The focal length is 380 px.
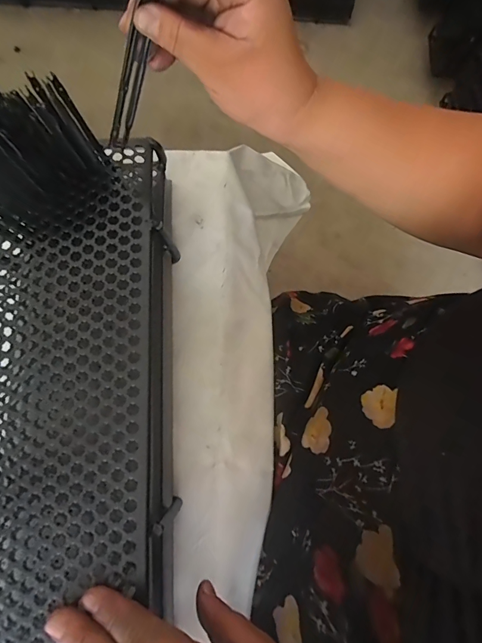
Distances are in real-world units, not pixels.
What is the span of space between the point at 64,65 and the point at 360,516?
1.190m

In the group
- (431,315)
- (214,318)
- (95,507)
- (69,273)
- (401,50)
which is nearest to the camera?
(95,507)

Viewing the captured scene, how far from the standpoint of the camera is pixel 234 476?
0.328 meters

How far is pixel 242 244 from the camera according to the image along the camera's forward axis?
38.2cm

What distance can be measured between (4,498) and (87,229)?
0.193 m

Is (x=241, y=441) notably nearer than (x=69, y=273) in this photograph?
No

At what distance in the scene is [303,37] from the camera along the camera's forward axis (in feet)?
3.304

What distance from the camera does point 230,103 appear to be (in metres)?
0.233

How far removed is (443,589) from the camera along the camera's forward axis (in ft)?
0.614

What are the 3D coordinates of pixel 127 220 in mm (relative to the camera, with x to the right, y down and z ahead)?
(-89, -80, 293)

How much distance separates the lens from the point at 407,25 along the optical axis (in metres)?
1.034

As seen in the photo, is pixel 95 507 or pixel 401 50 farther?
pixel 401 50

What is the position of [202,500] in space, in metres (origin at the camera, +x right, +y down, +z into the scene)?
(-0.032, 0.148, 0.324)

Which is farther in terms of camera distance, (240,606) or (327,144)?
(240,606)

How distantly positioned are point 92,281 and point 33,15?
121.8 cm

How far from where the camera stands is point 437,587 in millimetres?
192

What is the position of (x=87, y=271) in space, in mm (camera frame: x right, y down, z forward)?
(-115, -38, 282)

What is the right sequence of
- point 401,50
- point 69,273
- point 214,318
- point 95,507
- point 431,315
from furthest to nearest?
point 401,50, point 214,318, point 431,315, point 69,273, point 95,507

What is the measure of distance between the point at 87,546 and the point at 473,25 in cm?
118.1

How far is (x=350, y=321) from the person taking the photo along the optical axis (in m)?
0.400

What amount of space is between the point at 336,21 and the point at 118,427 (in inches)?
48.76

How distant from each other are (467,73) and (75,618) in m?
1.114

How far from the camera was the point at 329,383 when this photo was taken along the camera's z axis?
1.136 ft
